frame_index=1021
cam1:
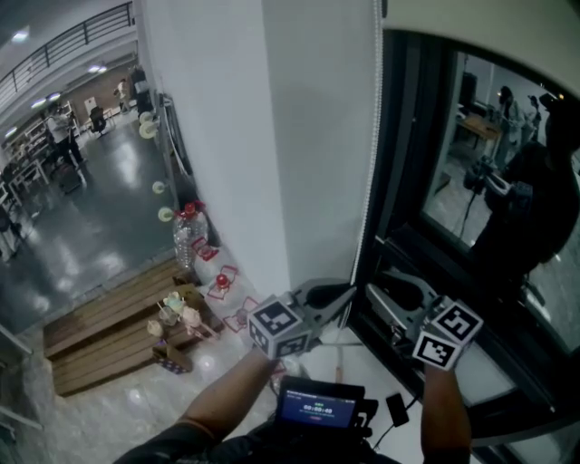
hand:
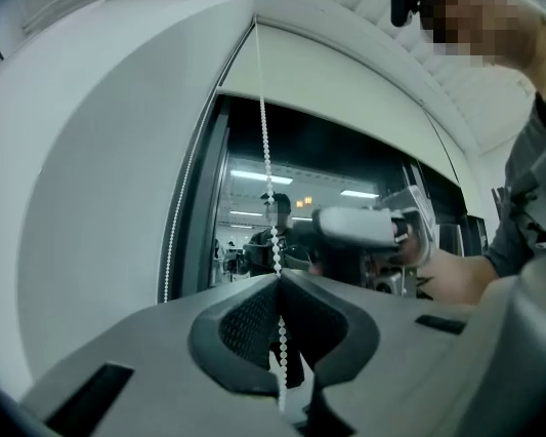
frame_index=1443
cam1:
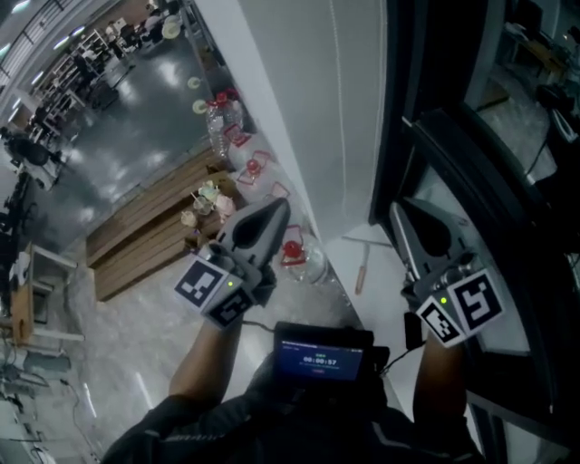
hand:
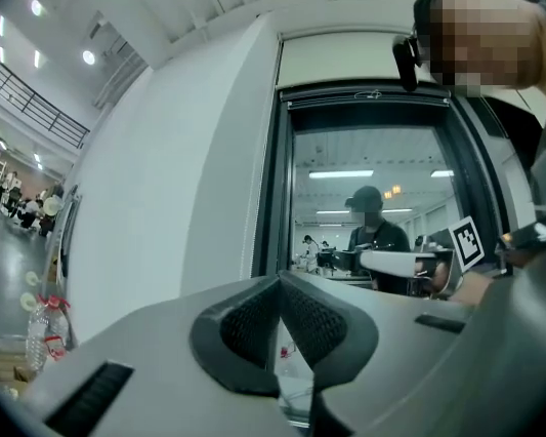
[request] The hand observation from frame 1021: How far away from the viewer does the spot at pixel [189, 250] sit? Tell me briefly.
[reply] Looks like 29cm.
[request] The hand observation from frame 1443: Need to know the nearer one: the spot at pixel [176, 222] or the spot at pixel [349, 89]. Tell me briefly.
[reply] The closer one is the spot at pixel [176, 222].
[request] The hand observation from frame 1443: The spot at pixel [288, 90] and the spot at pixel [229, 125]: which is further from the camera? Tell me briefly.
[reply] The spot at pixel [288, 90], I'd say.
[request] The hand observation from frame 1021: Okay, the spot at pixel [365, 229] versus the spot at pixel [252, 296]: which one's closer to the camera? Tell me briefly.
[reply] The closer one is the spot at pixel [252, 296].
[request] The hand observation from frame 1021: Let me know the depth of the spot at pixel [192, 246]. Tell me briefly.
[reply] Estimated at 29cm.
